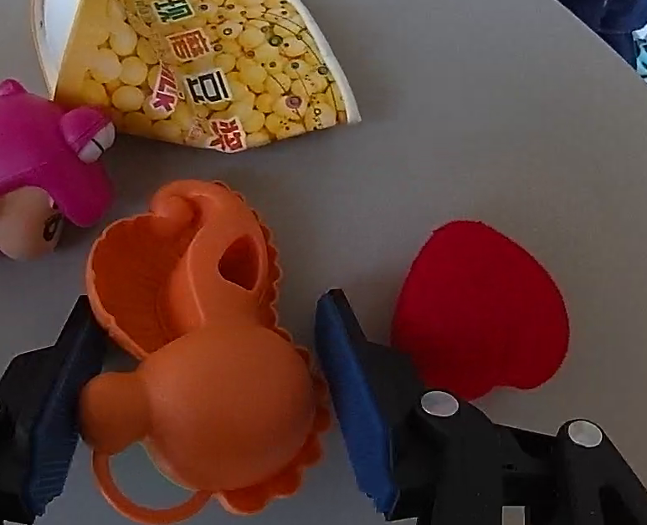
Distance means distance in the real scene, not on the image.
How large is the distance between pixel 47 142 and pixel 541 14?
0.691ft

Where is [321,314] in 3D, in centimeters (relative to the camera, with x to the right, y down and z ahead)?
(0.0, 1.2, 12.3)

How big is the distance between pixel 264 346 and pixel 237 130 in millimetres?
62

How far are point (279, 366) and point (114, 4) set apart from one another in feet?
0.31

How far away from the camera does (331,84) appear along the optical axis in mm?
138

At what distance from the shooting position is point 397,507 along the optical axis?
0.07m

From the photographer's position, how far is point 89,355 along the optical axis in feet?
0.32

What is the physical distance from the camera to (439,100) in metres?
0.17

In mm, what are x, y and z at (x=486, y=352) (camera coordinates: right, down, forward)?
(39, 22, 115)

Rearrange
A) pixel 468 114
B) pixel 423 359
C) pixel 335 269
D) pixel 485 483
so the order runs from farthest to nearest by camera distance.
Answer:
pixel 468 114 > pixel 335 269 > pixel 423 359 > pixel 485 483

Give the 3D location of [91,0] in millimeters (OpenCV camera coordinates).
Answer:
(-55, -63, 103)

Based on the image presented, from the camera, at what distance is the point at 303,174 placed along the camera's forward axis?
0.15m

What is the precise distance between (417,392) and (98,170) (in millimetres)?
84

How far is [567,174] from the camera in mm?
166

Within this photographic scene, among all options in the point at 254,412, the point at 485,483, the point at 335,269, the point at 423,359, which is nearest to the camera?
the point at 485,483

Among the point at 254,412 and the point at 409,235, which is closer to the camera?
the point at 254,412

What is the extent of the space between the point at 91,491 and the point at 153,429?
1.41 inches

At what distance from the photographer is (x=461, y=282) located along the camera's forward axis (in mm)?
119

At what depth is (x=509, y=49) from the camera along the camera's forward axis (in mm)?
185

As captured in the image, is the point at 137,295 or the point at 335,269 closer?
the point at 137,295

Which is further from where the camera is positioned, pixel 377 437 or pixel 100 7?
pixel 100 7

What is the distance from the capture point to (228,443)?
0.09 m

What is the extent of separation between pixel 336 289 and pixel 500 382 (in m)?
0.05
